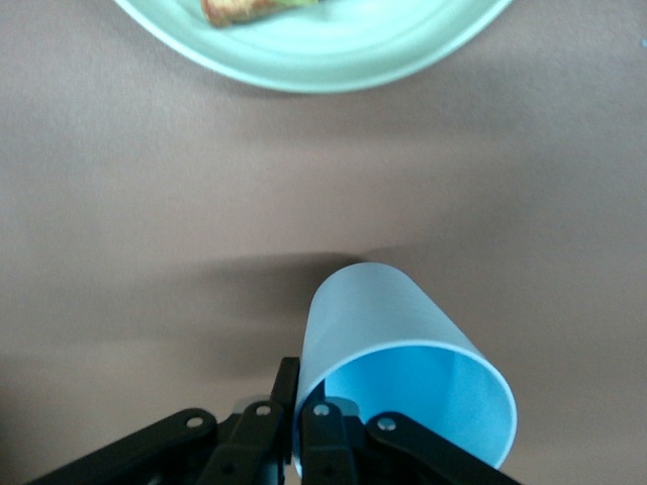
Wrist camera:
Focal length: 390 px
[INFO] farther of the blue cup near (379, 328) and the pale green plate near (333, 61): pale green plate
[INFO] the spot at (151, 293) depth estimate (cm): 21.3
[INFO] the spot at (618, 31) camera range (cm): 17.7
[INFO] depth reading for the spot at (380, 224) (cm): 20.5
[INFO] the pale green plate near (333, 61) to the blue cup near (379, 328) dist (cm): 11.4
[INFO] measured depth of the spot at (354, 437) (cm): 11.3
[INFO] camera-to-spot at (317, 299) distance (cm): 18.7
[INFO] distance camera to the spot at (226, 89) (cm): 17.8
